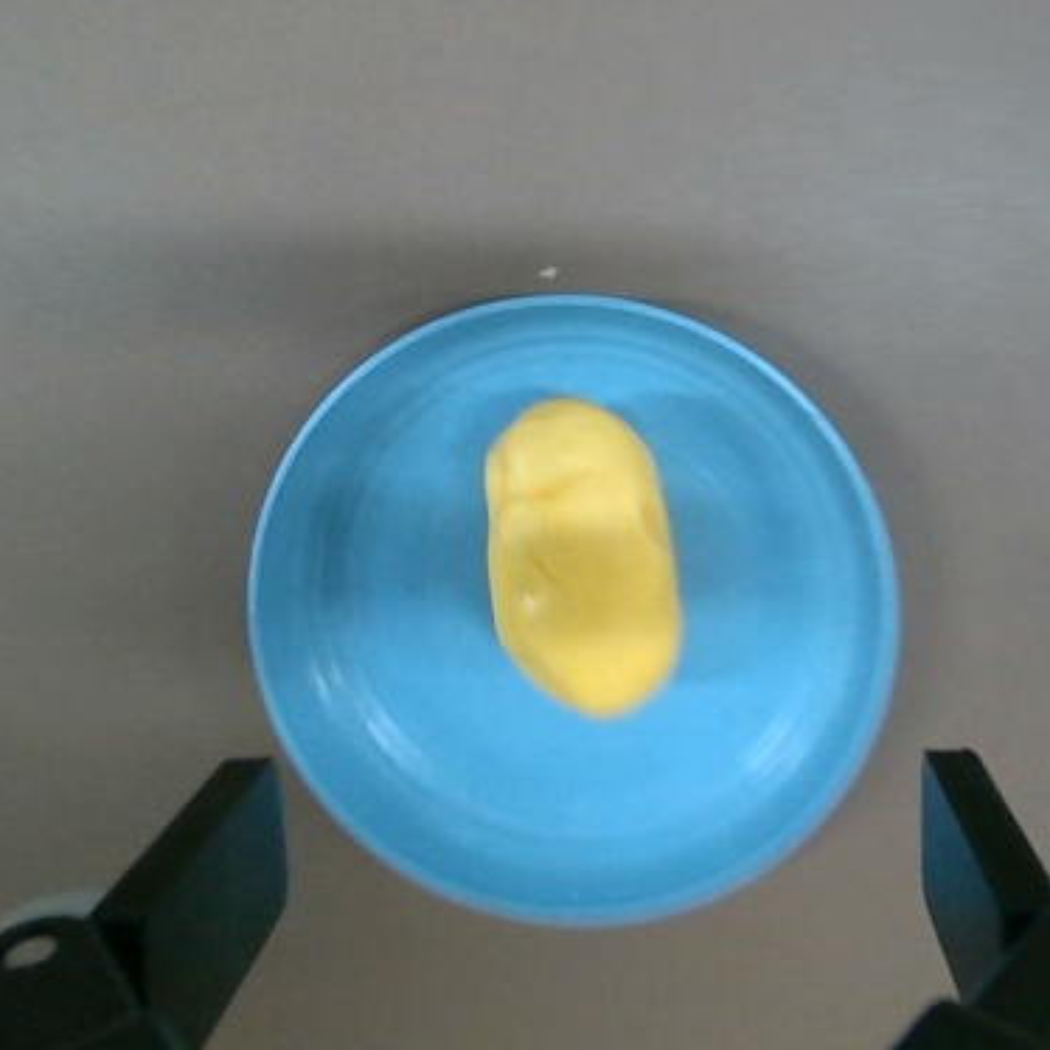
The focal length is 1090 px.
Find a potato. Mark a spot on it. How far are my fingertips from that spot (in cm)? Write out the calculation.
Where the fingertips would meet: at (603, 776), depth ≈ 16.4 cm
Potato: at (582, 557), depth ≈ 30.7 cm
Forward = object depth - fingertip depth = 30.7 - 16.4 = 14.3 cm
Right of the fingertips ≈ -1.5 cm
Down from the fingertips ≈ -1.0 cm
Straight-line distance = √(forward² + right² + down²) = √(14.3² + (-1.5)² + (-1.0)²) = 14.4 cm
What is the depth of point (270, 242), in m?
0.345
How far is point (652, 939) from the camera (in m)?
0.370
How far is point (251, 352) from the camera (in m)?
0.350
